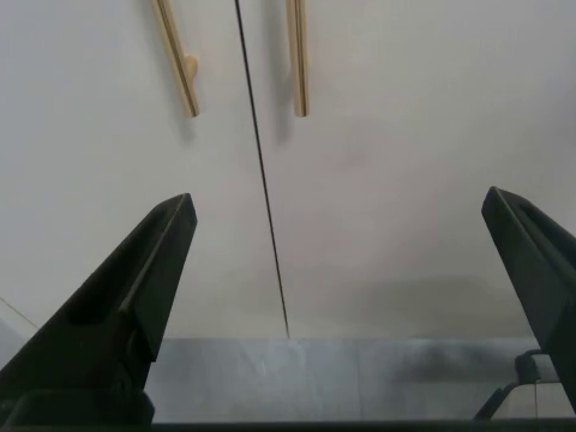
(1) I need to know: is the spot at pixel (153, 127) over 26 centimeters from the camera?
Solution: yes
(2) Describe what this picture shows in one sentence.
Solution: Two pale cabinet doors with gold-toned bar handles meet at a thin dark gap above a grey surface, with black gripper fingers at the left and right edges.
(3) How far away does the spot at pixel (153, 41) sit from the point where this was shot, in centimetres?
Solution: 27.4 centimeters
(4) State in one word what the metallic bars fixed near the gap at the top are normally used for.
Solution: Opening
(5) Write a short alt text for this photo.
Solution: Gripper facing a closed pale cupboard
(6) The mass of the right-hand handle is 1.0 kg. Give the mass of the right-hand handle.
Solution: The right-hand handle has a mass of 1.0 kg.
